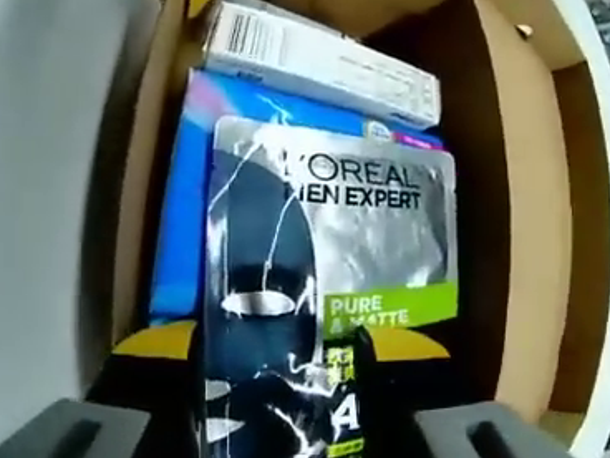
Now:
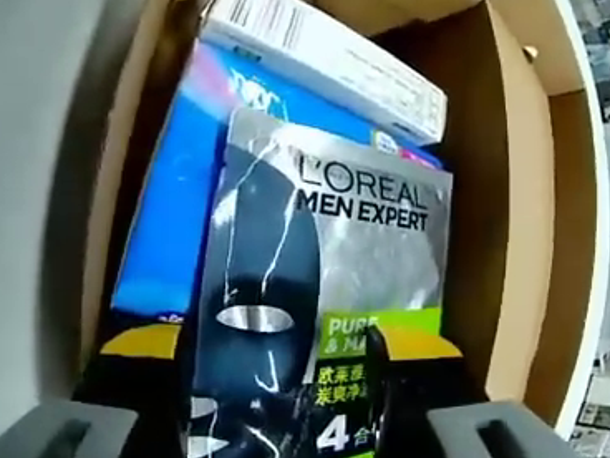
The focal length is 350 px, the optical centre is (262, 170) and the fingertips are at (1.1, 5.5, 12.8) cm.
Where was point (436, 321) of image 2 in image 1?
[450, 295]
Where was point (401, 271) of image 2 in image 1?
[399, 249]
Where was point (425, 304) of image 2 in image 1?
[430, 280]
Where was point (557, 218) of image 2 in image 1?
[571, 191]
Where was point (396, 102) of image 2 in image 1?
[390, 94]
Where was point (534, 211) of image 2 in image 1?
[542, 183]
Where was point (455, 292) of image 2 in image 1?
[467, 264]
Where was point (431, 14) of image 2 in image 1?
[421, 5]
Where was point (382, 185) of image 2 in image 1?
[367, 170]
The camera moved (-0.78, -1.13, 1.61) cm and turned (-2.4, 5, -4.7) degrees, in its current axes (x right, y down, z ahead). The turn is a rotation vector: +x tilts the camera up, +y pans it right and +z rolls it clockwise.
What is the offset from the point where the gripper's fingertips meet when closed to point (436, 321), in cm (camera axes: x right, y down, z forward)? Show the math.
Match in image 1: (450, 295)
Lens distortion: too large to triangulate
Depth by eye ≈ 13.8 cm
Right of the camera ≈ 8.1 cm
Down from the camera ≈ 7.1 cm
Offset = (right, down, depth) - fingertips = (8.1, 7.1, 13.8) - (1.1, 5.5, 12.8) = (7.0, 1.6, 1.0) cm
Between the fingers? no
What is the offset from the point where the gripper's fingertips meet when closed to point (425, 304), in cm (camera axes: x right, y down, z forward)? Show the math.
Match in image 1: (430, 280)
Lens distortion: too large to triangulate
Depth by eye ≈ 13.7 cm
Right of the camera ≈ 7.3 cm
Down from the camera ≈ 6.0 cm
Offset = (right, down, depth) - fingertips = (7.3, 6.0, 13.7) - (1.1, 5.5, 12.8) = (6.2, 0.5, 0.9) cm
Between the fingers? no
